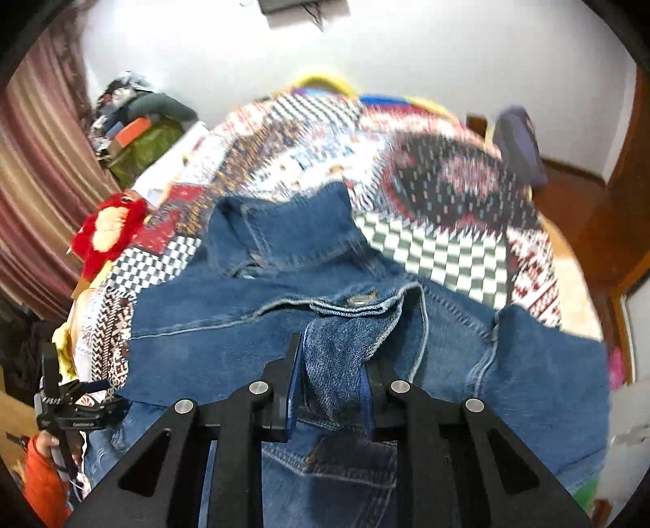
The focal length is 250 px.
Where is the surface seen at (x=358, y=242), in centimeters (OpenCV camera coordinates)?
(3.1, -3.2, 25.2)

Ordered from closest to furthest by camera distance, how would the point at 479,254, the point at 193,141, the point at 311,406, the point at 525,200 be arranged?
1. the point at 311,406
2. the point at 479,254
3. the point at 525,200
4. the point at 193,141

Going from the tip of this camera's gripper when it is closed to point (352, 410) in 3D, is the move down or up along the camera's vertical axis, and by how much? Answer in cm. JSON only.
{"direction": "down", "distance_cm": 2.2}

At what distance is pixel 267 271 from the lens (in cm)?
27.4

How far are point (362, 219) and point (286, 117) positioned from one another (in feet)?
1.318

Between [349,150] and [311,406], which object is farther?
[349,150]

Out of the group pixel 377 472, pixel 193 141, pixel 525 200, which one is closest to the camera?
pixel 377 472

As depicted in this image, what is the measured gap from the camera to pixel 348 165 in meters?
0.343

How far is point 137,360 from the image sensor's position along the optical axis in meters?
0.265

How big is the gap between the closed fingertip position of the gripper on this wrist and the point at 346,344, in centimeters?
2.4

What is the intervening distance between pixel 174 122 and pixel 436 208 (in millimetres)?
1829

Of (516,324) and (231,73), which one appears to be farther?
(231,73)

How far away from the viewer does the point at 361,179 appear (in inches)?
13.05

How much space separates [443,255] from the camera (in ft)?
0.869

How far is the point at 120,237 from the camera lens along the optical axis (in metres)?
0.500

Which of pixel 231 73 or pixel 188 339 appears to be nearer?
pixel 188 339

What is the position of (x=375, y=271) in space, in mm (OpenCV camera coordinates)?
(49, -3, 259)

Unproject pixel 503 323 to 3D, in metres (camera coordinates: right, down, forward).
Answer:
(0.143, 0.040, 0.165)

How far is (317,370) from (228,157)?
1.901 feet

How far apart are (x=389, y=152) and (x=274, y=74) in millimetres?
1226

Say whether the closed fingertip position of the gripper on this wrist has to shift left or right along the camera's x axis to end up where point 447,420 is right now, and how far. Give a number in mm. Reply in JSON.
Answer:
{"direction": "right", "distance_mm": 36}

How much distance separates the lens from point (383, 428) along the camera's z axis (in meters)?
0.064

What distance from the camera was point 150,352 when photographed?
0.265m

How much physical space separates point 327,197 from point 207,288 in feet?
0.598

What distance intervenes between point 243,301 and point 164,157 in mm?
924

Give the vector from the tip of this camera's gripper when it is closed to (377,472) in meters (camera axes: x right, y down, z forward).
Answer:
(0.036, 0.116, 0.015)

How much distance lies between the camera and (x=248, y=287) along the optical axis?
10.29 inches
